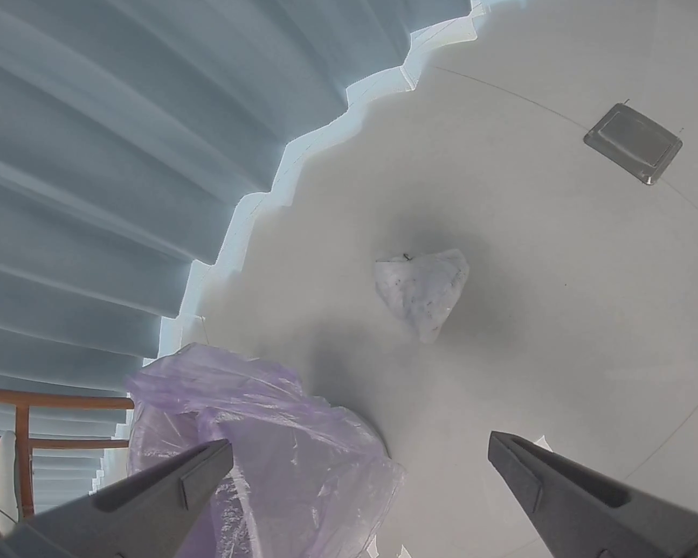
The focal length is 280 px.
From the camera, how far is the surface at (276, 286)? -> 54.1 centimetres
Answer this for the image: the surface at (536, 112) closer to the camera than the surface at (606, 340)? Yes or no? -> No
Does the surface at (398, 295) fall at a range of less than 60 centimetres from the camera? Yes or no? -> Yes
closer one? the surface at (495, 179) / the surface at (223, 149) -> The surface at (495, 179)
Can you tell how far the surface at (520, 250) is from the camera? -> 31.5 centimetres
